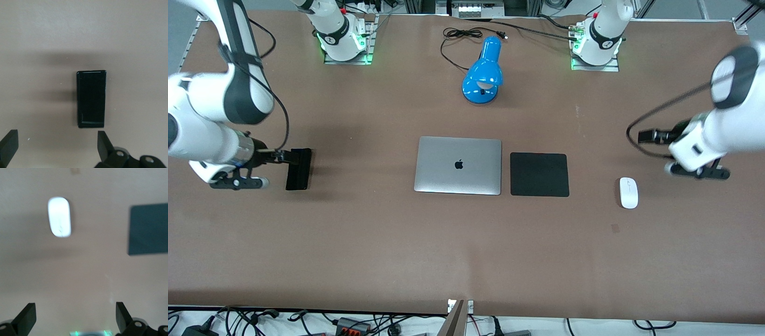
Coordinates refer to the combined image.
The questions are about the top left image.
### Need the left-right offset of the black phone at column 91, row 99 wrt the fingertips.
right 7.2 centimeters

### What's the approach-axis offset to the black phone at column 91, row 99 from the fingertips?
about 18.2 centimeters

